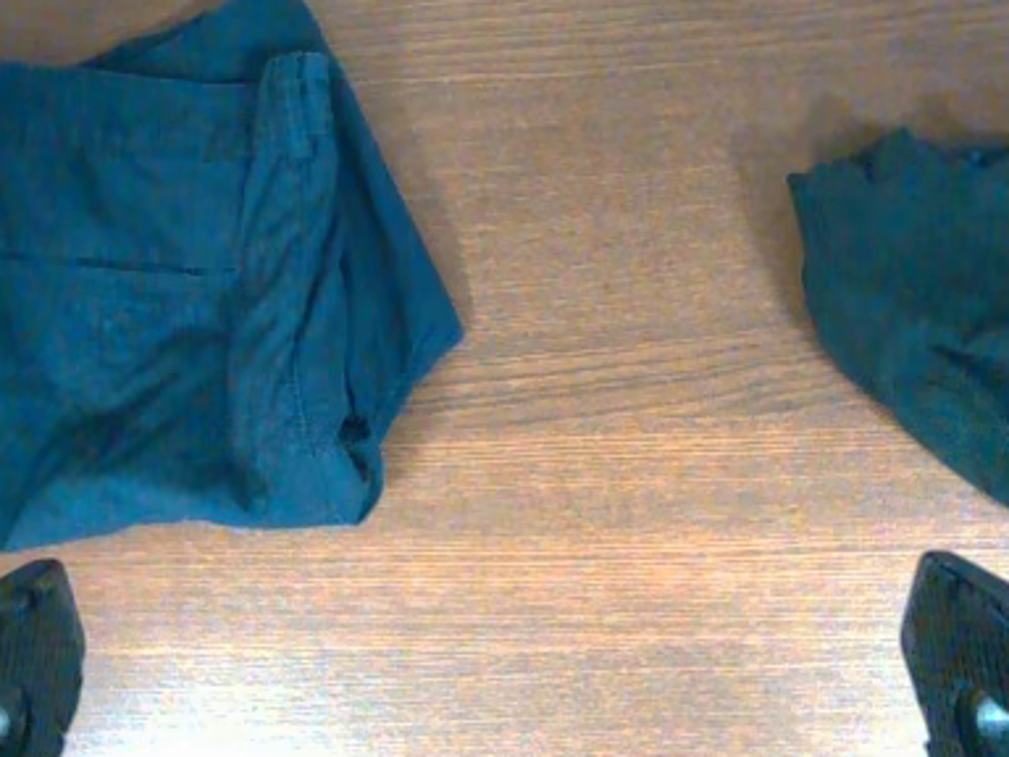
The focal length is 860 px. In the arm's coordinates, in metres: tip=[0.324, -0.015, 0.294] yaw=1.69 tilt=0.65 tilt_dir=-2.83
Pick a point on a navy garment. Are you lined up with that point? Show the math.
Navy garment: at (161, 314)
Going straight down, the gripper lands at: (593, 496)
Error right in the image ≈ -0.206 m
Error up in the image ≈ 0.083 m
Image right, in the arm's axes = (cos(yaw), sin(yaw)) = (cos(1.69), sin(1.69)) = (-0.119, 0.993)
Image up, in the arm's axes = (-sin(yaw), cos(yaw)) = (-0.993, -0.119)
Move = error right × image right + error up × image up = -0.206 × (-0.119, 0.993) + 0.083 × (-0.993, -0.119) = (-0.058, -0.214) m
Goal = tip + move = (0.324, -0.015) + (-0.058, -0.214) = (0.266, -0.229) m
Length of the move = √((-0.058)² + (-0.214)²) = 0.222 m
Lined up (within 0.02 m)? 0.222 ≥ 0.02, so no
